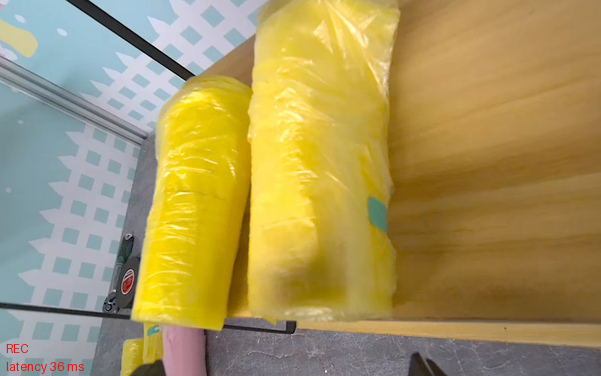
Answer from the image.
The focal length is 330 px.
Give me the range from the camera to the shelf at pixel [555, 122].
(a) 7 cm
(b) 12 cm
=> (b)
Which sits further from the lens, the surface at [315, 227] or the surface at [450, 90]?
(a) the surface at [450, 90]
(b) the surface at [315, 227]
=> (a)
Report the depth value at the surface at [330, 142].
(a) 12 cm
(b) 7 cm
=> (a)
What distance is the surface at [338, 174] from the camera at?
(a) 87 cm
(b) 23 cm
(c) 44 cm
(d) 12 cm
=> (d)
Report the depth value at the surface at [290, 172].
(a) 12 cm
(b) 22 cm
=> (a)
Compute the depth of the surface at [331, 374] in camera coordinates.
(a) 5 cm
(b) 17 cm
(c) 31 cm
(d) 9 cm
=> (c)
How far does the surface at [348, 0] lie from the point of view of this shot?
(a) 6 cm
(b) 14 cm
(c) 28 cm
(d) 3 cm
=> (b)
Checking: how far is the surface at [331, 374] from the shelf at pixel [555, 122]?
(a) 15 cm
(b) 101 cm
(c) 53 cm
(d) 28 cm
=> (d)
